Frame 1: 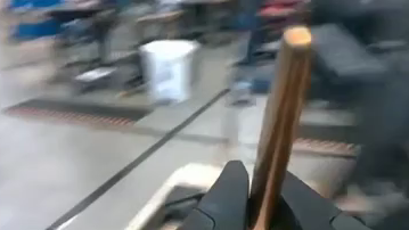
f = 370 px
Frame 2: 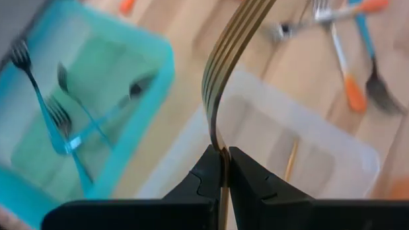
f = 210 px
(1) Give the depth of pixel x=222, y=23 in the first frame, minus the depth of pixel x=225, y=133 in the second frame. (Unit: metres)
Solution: 5.58
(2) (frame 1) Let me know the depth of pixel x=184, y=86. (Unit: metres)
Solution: 3.78
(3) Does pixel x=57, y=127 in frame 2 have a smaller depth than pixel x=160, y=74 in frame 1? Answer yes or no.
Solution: yes
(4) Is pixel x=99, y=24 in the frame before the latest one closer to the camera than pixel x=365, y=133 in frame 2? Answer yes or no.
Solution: no
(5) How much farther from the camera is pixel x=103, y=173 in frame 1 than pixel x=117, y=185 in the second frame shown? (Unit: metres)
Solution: 2.22
